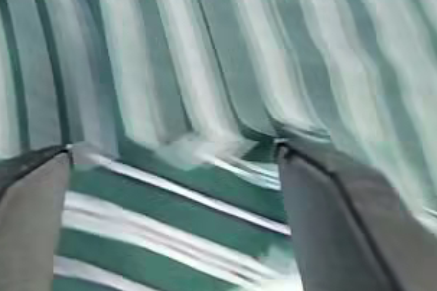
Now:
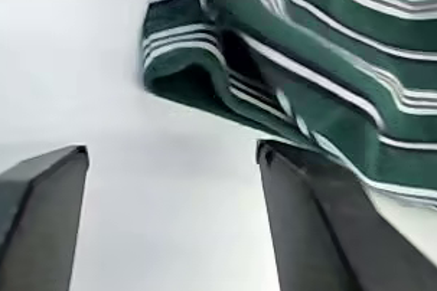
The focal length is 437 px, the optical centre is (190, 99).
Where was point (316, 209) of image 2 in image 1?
on the gripper
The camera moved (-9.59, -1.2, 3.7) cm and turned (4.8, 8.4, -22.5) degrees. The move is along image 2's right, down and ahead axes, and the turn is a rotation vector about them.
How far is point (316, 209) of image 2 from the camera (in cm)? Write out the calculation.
Match in image 1: it moves with the camera, so can't triangulate
Depth: about 6.9 cm
